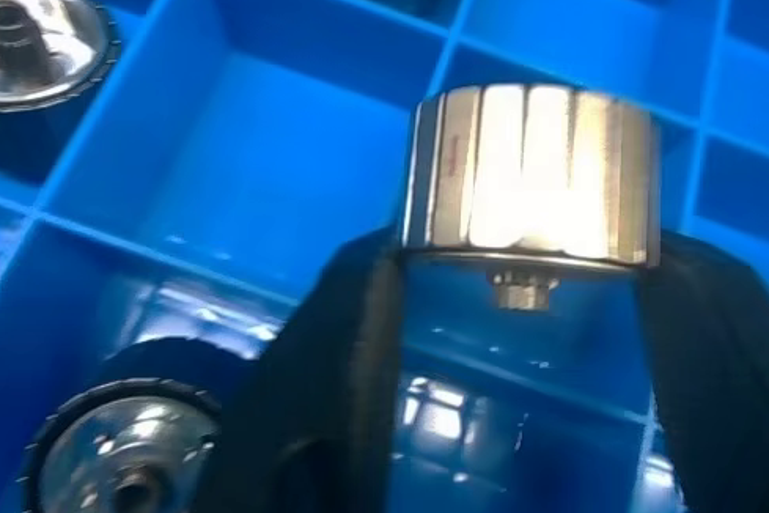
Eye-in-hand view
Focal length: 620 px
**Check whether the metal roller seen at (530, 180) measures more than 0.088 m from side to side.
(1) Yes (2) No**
2

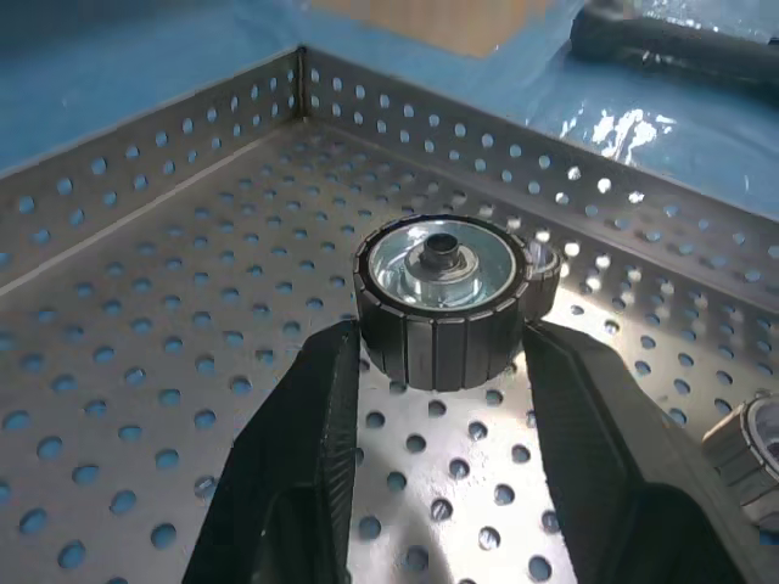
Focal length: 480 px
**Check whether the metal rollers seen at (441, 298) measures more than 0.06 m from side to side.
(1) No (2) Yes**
1

